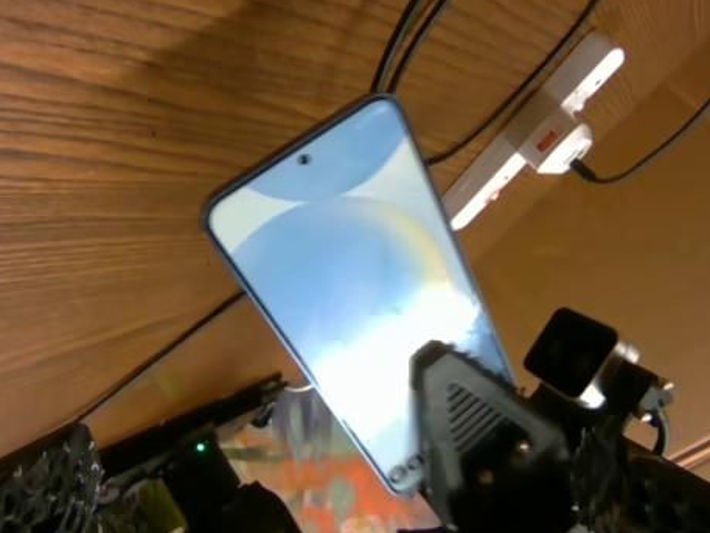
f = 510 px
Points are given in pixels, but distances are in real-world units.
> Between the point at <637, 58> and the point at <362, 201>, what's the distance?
0.505 m
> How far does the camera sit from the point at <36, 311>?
0.232 m
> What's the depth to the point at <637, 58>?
0.532 m
